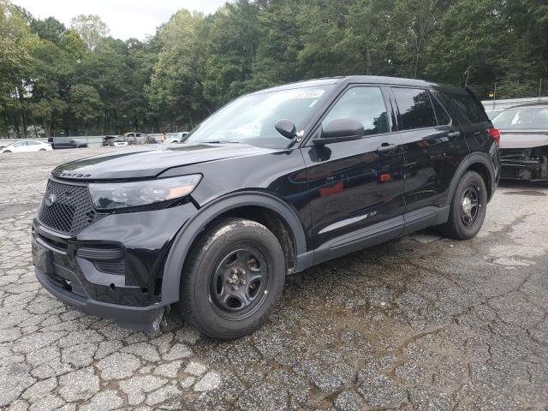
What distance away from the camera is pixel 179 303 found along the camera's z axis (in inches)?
90.5

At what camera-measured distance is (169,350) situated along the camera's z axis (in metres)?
2.40

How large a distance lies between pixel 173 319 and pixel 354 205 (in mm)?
1601

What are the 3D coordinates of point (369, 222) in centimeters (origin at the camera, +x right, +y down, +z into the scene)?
(78, 14, 313)

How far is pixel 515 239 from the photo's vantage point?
4.36m

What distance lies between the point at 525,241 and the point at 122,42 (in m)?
74.5

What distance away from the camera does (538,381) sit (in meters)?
2.02

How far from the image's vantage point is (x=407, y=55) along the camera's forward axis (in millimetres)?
28438

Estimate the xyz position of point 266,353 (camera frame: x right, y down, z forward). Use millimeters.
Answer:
(-45, 905, 2346)

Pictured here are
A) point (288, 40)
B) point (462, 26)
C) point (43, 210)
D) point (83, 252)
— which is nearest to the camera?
point (83, 252)

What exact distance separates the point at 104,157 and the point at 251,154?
1.09m

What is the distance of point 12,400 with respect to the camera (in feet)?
6.52

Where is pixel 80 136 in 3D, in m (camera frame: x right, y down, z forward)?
(-25.30, -8.99, 49.94)

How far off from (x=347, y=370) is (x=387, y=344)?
381 mm

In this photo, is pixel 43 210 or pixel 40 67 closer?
pixel 43 210

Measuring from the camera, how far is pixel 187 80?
5622 centimetres

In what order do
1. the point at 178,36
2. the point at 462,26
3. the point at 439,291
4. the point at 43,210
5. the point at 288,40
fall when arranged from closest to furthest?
the point at 43,210
the point at 439,291
the point at 462,26
the point at 288,40
the point at 178,36

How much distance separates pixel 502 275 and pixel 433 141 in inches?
53.4

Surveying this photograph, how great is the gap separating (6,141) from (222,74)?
26707 millimetres

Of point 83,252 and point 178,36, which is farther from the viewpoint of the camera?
point 178,36

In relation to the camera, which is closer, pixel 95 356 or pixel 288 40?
pixel 95 356

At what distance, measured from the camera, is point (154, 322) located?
2.17 m

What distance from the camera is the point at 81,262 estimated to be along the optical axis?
7.18 ft
